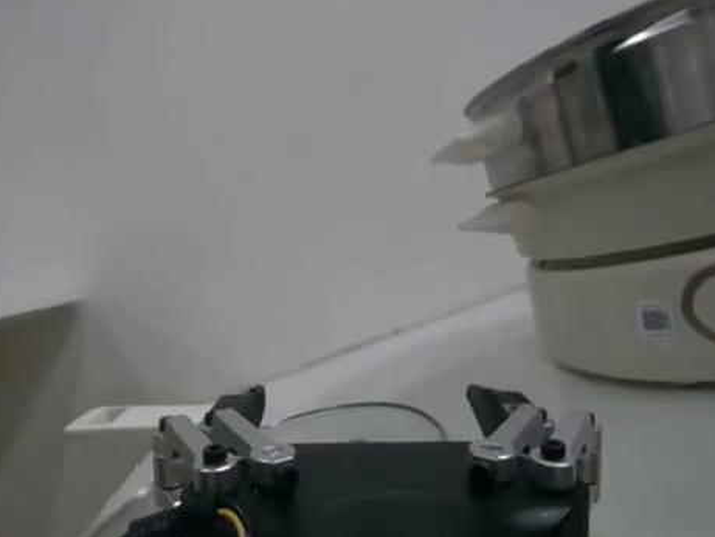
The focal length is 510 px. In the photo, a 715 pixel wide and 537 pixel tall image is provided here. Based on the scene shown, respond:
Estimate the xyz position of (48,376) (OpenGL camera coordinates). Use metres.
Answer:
(-0.441, -0.154, -0.707)

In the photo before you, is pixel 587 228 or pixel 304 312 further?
pixel 304 312

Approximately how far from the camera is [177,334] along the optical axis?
718 millimetres

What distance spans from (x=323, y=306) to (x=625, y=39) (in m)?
0.520

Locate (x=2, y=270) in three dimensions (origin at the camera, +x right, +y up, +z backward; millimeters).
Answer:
(-498, -3, -693)

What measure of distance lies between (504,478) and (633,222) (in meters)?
0.221

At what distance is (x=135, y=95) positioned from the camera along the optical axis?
69.1 centimetres

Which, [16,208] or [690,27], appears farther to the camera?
[16,208]

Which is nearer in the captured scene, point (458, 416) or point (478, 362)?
point (458, 416)

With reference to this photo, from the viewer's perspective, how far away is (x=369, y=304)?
737mm

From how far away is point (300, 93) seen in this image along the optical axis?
708 millimetres

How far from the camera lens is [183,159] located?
70.2 centimetres

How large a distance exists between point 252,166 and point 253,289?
6.77 inches

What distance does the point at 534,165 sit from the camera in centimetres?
34.7

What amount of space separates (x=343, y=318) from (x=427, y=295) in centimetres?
12.6

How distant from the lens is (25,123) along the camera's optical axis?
68.2 centimetres

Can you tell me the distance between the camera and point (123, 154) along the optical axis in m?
0.695
